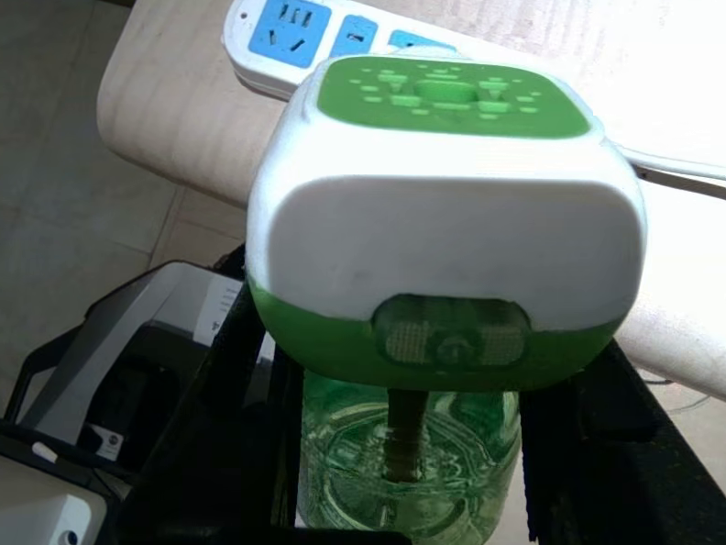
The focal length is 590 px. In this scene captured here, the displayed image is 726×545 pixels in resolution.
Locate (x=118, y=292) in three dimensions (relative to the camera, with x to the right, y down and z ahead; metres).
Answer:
(-0.369, 0.029, 0.872)

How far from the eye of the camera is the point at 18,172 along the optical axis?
1167mm

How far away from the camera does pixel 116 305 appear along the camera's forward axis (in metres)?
0.87

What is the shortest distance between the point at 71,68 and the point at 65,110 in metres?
0.09

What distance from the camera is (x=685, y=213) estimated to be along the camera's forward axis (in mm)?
289

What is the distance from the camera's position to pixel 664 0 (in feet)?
0.99

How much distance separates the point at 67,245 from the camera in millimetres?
1141

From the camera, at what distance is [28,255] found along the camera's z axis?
1.15m

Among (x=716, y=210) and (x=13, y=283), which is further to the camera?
(x=13, y=283)

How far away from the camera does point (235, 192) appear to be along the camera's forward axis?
0.34m

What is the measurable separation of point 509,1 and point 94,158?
104.0 centimetres

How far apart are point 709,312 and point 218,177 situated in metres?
0.27

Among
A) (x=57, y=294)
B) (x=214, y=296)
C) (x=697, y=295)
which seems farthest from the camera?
(x=57, y=294)

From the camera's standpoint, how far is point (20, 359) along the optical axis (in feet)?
3.70

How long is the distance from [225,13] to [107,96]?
0.08 meters

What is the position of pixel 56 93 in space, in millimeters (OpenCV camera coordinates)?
(-625, -364, 1171)

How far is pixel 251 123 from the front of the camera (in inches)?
12.67

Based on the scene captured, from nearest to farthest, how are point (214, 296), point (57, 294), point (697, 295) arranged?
point (697, 295) → point (214, 296) → point (57, 294)

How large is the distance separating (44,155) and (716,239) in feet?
4.00

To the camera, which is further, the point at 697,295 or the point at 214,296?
the point at 214,296

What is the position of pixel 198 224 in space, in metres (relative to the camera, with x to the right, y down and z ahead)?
(-0.314, -0.092, 1.103)

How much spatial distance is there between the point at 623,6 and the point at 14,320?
1200mm

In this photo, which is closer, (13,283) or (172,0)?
(172,0)
